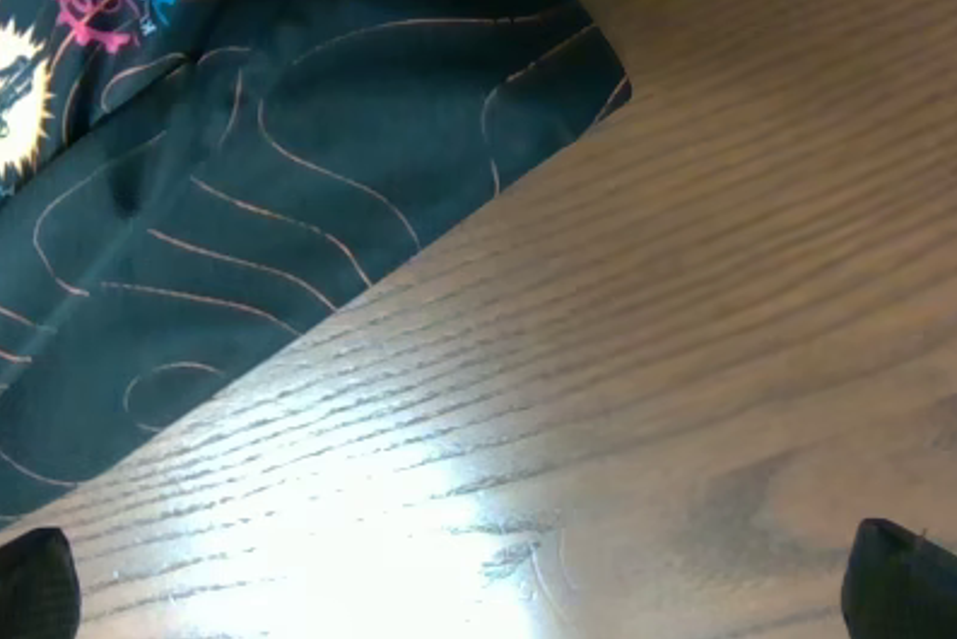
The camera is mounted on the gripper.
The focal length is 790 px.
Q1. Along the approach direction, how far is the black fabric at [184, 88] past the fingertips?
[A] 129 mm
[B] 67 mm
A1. [A]

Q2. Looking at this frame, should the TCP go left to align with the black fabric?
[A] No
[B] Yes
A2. [B]

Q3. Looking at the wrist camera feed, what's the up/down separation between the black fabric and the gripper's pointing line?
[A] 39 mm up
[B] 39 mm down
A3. [A]

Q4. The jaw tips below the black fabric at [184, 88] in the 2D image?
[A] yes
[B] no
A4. [A]

